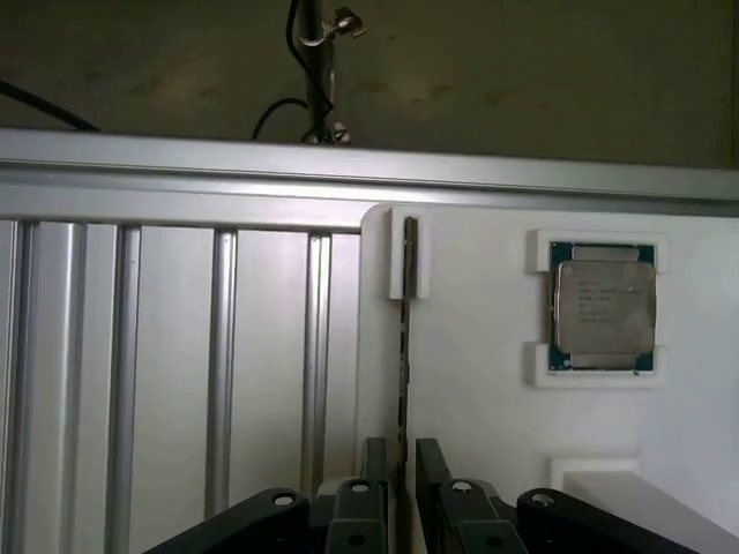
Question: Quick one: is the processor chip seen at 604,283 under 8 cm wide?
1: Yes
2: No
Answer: 1

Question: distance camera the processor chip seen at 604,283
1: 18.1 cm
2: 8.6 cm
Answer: 1

